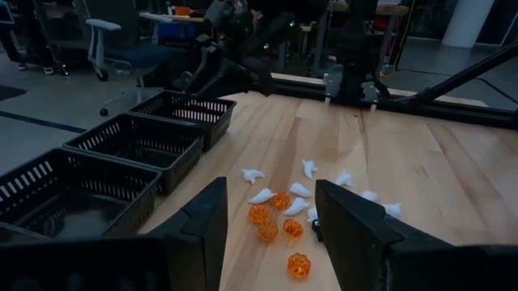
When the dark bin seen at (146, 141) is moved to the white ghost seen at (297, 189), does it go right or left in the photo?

right

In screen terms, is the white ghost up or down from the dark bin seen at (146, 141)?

down

